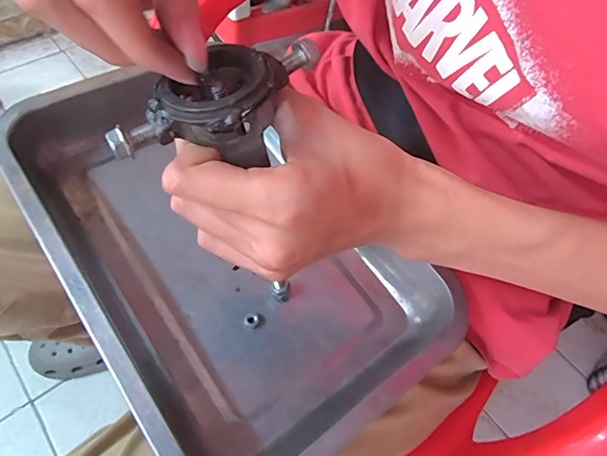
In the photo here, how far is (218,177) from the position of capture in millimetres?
170

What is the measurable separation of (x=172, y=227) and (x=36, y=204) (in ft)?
0.296

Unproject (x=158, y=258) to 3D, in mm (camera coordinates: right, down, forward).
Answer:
(-105, 22, 323)

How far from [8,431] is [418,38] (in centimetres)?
87.4

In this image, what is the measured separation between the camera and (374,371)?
0.286 meters

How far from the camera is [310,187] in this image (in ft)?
0.569

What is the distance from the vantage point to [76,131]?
0.342 meters

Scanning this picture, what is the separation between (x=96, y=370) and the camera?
2.576 feet

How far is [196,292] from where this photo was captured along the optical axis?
0.314m

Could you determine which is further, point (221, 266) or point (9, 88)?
point (9, 88)

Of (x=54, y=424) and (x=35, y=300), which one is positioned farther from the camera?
(x=54, y=424)

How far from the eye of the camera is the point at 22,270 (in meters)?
0.335

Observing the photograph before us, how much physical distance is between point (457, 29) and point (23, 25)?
130.9 cm

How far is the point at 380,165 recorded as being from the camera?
0.204m

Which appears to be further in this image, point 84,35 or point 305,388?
point 305,388

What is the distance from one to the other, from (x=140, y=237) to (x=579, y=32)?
0.952 ft

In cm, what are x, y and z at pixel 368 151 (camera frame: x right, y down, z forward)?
(3.0, -3.5, 20.4)

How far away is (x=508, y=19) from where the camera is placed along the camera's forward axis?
22.1cm

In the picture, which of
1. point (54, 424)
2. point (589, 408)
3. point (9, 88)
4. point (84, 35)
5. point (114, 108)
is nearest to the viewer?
point (84, 35)

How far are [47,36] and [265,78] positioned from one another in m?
1.335

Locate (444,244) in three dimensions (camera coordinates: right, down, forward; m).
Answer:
(0.072, 0.008, 0.226)

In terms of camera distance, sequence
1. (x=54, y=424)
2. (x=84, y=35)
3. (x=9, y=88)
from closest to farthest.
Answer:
(x=84, y=35) < (x=54, y=424) < (x=9, y=88)

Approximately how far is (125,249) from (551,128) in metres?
0.281
